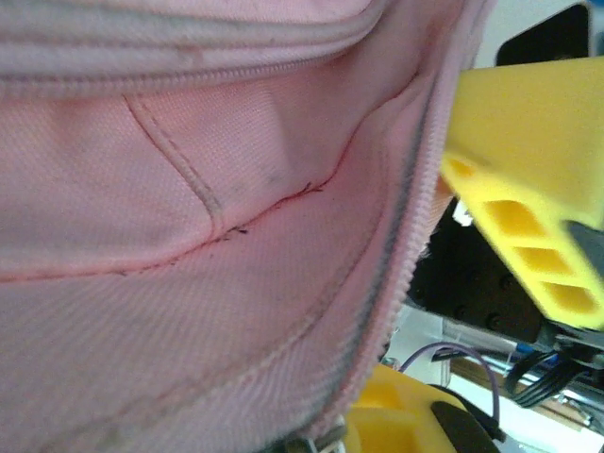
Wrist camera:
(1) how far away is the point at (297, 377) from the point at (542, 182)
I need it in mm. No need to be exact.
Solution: 52 millimetres
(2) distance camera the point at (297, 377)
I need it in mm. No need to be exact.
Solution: 62 millimetres
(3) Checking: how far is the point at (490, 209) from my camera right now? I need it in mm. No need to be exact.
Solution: 76 millimetres
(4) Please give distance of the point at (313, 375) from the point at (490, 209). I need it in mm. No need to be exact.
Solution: 49 millimetres
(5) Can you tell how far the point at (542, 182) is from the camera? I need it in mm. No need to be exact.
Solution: 61 millimetres
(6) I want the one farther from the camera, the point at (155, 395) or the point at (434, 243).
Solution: the point at (434, 243)
